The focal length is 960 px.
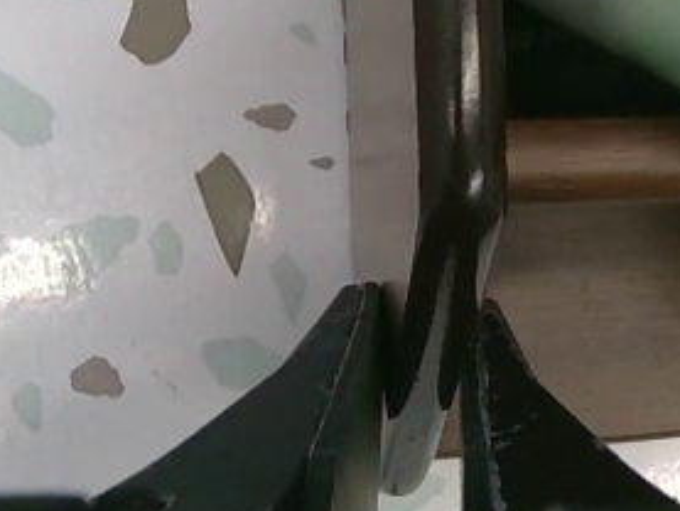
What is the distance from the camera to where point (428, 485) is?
22.6 centimetres

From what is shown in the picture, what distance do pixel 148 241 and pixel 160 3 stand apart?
5.4cm

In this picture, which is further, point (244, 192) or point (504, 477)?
point (244, 192)

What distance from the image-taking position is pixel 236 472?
8.4cm

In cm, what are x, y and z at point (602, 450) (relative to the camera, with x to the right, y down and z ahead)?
(2.4, 1.8, 8.6)

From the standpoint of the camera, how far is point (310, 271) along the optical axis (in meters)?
0.224

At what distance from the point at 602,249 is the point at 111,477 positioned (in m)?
0.116

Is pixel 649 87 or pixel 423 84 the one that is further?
pixel 649 87

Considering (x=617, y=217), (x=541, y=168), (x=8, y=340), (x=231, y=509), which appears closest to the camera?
(x=231, y=509)

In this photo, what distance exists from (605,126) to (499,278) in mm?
88

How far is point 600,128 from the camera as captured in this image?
9.7 centimetres

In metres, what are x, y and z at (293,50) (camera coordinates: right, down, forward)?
(-0.011, -0.048, 0.225)

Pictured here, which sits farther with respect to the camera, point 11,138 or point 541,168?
point 11,138

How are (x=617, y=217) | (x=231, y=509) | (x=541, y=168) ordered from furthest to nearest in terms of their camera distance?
(x=617, y=217)
(x=541, y=168)
(x=231, y=509)

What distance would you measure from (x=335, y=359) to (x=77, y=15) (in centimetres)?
13.7

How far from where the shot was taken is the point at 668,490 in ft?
0.763

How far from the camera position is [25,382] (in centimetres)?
21.7

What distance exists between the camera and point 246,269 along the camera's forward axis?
0.222 metres

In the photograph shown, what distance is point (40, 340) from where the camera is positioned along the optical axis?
0.217 m

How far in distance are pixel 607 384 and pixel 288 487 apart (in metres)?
0.118

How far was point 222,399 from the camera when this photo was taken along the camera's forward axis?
8.70 inches

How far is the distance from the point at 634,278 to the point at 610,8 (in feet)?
0.290

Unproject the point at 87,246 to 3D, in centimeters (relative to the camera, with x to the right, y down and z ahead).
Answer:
(-5.4, -0.2, 21.8)
